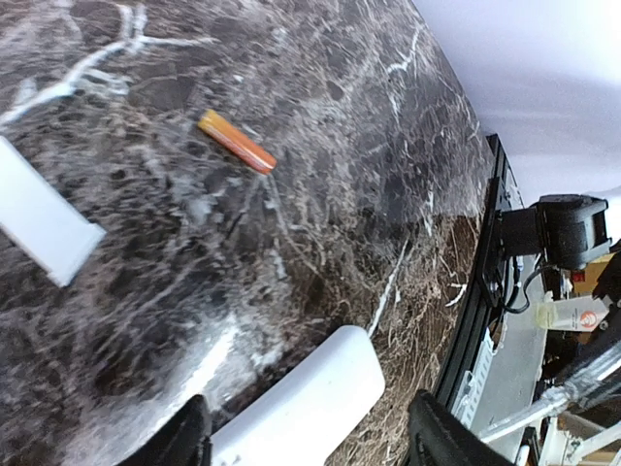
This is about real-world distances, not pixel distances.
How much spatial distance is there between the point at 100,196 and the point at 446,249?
0.935 ft

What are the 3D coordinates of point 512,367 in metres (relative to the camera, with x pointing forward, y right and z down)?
(0.429, 0.335, 0.212)

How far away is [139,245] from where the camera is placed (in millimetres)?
125

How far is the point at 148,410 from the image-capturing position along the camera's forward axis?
116 mm

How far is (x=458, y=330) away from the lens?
0.300 meters

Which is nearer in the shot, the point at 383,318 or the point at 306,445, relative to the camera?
the point at 306,445

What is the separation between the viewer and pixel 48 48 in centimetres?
10.0

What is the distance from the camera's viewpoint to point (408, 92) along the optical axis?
0.957 ft

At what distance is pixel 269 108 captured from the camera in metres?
0.178

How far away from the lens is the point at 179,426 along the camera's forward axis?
7.1cm

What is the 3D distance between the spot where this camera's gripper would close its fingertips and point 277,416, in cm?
5.4

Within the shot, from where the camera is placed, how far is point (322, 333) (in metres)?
0.183

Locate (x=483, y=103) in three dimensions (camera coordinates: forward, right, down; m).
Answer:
(0.469, 0.302, -0.217)

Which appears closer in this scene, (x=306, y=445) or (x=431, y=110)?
(x=306, y=445)

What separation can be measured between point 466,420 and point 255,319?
0.295 meters

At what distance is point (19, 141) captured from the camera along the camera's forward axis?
3.69 inches

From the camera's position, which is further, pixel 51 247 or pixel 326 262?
pixel 326 262

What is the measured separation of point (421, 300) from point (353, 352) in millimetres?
110

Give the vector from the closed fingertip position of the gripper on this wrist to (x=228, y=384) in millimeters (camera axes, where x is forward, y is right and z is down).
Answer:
(49, -37, 16)

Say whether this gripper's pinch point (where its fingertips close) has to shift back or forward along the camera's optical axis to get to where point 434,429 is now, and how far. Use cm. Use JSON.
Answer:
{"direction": "back", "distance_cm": 2.2}

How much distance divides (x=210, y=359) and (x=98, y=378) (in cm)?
5.1

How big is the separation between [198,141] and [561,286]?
32.46 inches

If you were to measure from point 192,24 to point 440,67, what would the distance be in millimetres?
339

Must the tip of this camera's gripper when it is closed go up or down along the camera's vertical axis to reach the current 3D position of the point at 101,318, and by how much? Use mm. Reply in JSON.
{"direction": "up", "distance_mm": 21}

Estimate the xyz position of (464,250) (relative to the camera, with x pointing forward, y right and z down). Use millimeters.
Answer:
(327, 173, 18)

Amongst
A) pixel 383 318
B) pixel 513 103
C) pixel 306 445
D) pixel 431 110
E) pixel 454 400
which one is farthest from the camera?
pixel 513 103

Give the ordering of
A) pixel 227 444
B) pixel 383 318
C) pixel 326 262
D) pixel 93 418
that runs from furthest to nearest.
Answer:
pixel 383 318
pixel 326 262
pixel 227 444
pixel 93 418
